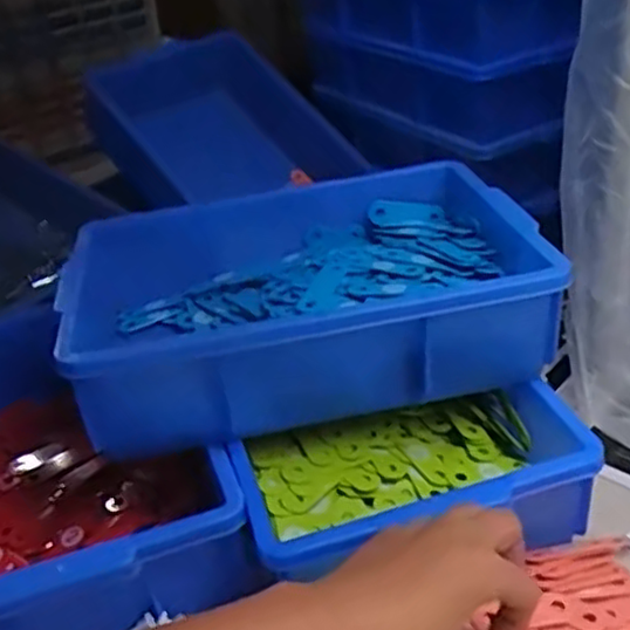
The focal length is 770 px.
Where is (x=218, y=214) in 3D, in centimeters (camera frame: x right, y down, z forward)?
(-9.5, -9.9, 75.4)

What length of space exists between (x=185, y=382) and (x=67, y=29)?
63.20 inches

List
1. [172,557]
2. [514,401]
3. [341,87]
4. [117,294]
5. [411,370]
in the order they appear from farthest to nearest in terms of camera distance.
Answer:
[341,87] > [117,294] > [514,401] > [411,370] > [172,557]

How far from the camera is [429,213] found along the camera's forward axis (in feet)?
2.495

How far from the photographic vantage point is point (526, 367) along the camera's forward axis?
593 mm

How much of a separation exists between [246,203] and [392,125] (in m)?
0.286

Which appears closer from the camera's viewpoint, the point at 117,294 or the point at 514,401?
the point at 514,401

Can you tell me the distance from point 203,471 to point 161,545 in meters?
0.191

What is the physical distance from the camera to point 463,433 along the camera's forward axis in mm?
636

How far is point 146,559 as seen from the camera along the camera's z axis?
0.499 metres

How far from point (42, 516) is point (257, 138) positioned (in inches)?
36.97

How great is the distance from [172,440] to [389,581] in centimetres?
22.4

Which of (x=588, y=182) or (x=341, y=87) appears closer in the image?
(x=588, y=182)

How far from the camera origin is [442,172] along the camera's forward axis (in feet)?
2.449

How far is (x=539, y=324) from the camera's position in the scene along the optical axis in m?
0.568

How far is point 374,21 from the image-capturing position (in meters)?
0.904

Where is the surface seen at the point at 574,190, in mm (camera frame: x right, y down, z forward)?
(215, -103, 638)

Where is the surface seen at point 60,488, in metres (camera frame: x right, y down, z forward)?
(-0.226, 0.155, 0.679)

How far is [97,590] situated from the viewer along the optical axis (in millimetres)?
489

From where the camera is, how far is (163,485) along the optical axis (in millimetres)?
687

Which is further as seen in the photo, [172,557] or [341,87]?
[341,87]

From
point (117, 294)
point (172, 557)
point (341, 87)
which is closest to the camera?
point (172, 557)
